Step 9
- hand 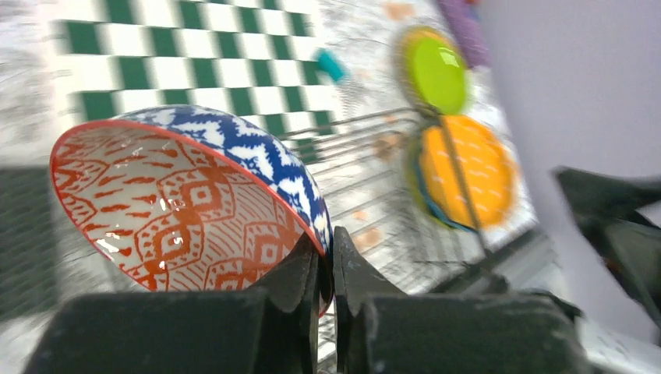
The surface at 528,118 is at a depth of 72.3 cm.
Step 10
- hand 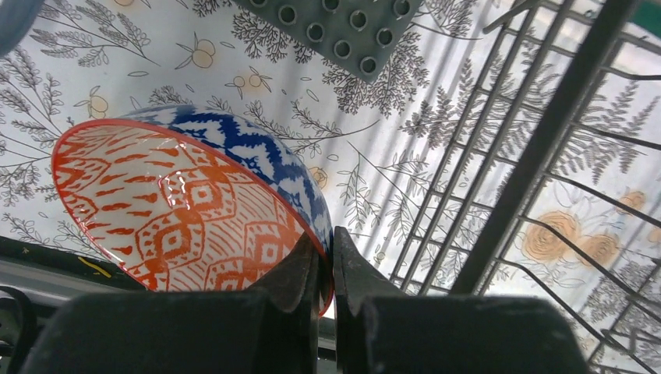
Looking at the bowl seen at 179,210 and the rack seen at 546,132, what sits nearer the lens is the bowl.
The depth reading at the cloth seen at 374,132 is 20.2 cm.
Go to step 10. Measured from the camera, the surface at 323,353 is 26.6 cm away.
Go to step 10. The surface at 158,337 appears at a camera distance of 3.1 cm.
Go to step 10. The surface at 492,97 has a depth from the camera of 19.3 cm.
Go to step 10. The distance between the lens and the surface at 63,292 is 23.4 cm.
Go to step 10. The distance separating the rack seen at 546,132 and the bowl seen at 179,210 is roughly 21.5 cm.
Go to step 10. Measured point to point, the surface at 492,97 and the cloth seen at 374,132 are 7.1 cm apart.
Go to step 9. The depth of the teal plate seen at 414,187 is 52.7 cm.
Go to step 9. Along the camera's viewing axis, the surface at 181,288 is 17.0 cm out.
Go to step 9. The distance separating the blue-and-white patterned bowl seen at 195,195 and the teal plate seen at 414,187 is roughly 41.5 cm.
